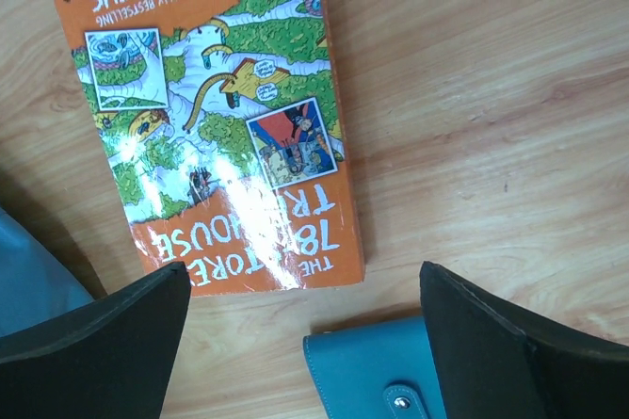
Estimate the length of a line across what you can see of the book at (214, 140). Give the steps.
Real size: about 12.8 cm
Edges: (108, 156), (339, 122)
Apparent size = sqrt((339 - 108)^2 + (156 - 122)^2) = 233 px
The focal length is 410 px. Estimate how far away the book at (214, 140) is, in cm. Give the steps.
Depth = focal length * real size / apparent size = 410 * 12.8 / 233 = 22.5 cm
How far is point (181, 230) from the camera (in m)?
0.233
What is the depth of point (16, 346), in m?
0.072
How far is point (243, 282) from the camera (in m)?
0.237
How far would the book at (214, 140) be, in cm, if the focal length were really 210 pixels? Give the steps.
Depth = focal length * real size / apparent size = 210 * 12.8 / 233 = 11.5 cm
